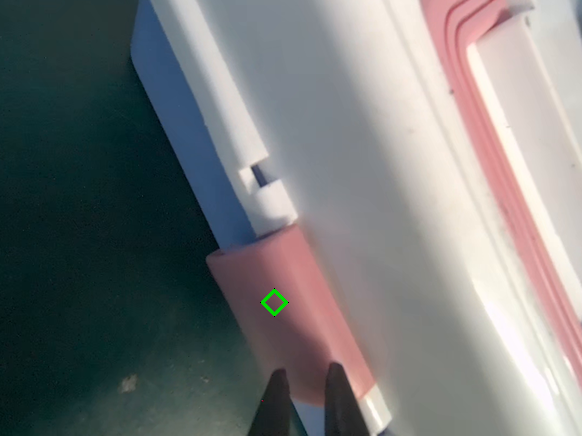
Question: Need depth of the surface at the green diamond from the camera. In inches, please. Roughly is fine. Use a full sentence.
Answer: From where the picture was taken, the surface at the green diamond is about 4 in away.

